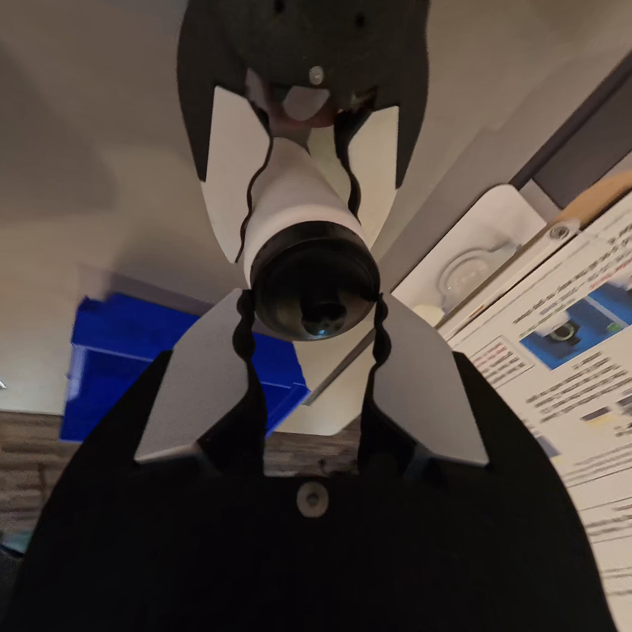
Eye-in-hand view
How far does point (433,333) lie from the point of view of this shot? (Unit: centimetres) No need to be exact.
It's 10 centimetres away.
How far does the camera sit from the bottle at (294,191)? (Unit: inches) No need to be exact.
Close to 6 inches.
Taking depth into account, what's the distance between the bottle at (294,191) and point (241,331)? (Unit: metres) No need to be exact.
Straight line: 0.09 metres.
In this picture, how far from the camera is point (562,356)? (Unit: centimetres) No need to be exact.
Its depth is about 25 centimetres.
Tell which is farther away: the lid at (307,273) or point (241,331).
The farther one is the lid at (307,273).
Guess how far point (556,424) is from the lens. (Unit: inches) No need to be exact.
10 inches from the camera.
